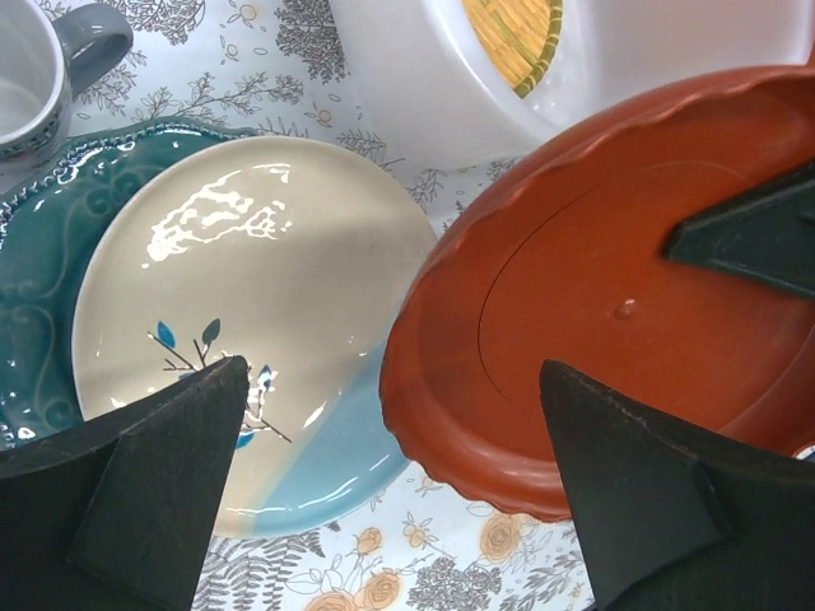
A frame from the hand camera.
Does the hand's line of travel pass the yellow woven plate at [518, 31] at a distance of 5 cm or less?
No

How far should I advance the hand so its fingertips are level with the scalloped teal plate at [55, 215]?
About 8.6 cm.

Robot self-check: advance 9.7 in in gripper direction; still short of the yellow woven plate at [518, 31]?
Yes

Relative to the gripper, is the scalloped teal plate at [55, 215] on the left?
Yes

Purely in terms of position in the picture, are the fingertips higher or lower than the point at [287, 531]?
Higher.

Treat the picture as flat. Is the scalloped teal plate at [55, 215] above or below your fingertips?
Above.

